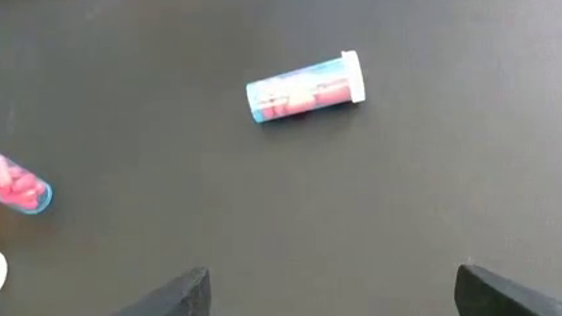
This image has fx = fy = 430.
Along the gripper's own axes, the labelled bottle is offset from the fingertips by 0 inches left, 2 inches up and 6 inches forward.
